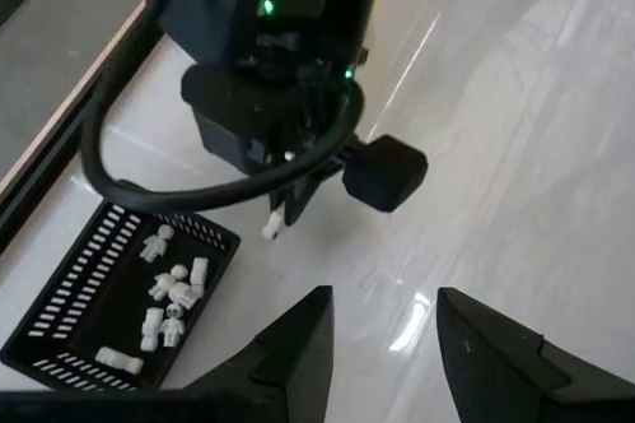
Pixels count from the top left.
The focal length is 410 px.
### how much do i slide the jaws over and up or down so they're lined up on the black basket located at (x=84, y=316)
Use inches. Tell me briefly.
9.2 inches left and 5.0 inches down, roughly.

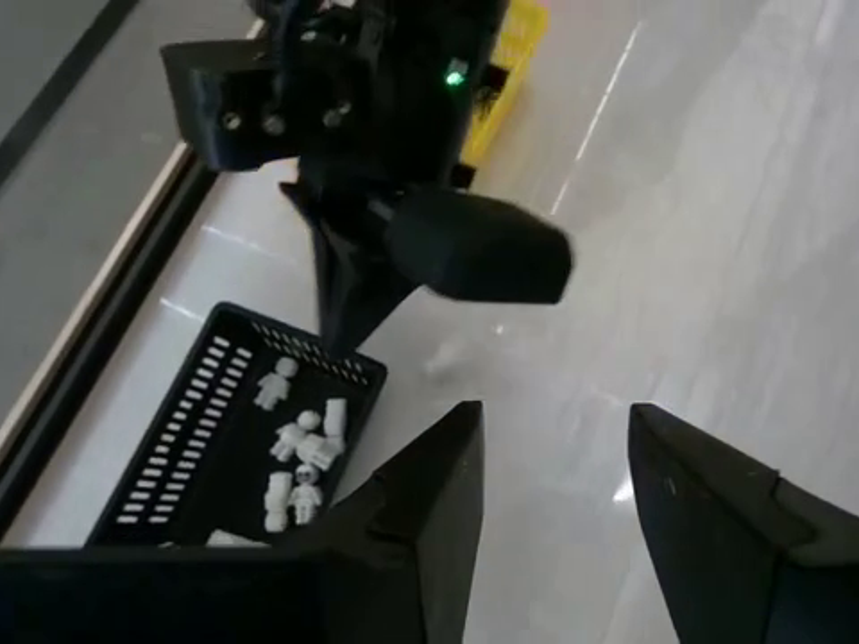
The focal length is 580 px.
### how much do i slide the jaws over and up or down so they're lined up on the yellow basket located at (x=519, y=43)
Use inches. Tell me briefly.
0.1 inches left and 4.2 inches up, roughly.

